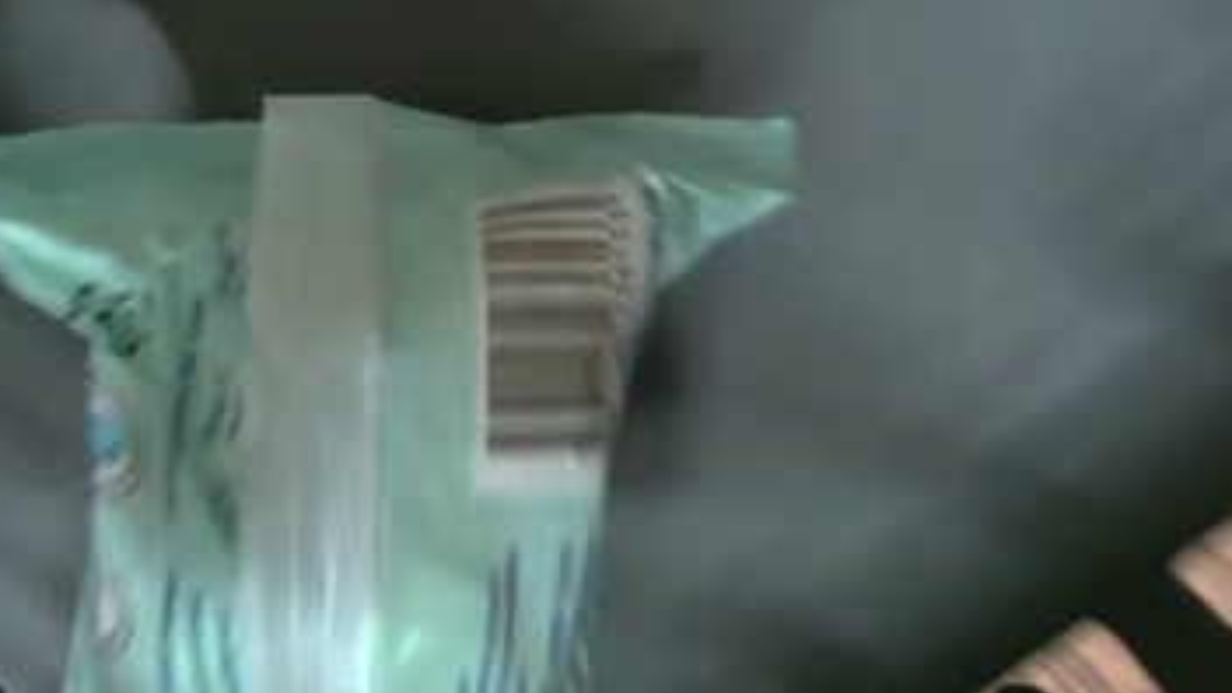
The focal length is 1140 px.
what is distance between the packet at (x=355, y=278) and the barcode at (x=565, y=236)
Give it in millimetres.
Answer: 20 millimeters.
How much jaw opening does the barcode at (x=565, y=236) require? Give it in millimetres.
Answer: 14 millimeters.
What's the range from the camera to the barcode at (x=565, y=236)? Give it in millimetres.
Answer: 104 millimeters.
Can u tell how long the barcode at (x=565, y=236) is
Give it in millimetres.
Answer: 27 millimeters.
